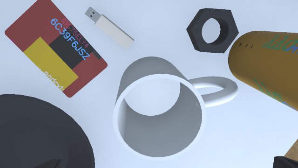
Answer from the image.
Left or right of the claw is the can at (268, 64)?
My answer: right.
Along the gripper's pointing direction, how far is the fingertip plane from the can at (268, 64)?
The can at (268, 64): 6.0 centimetres.
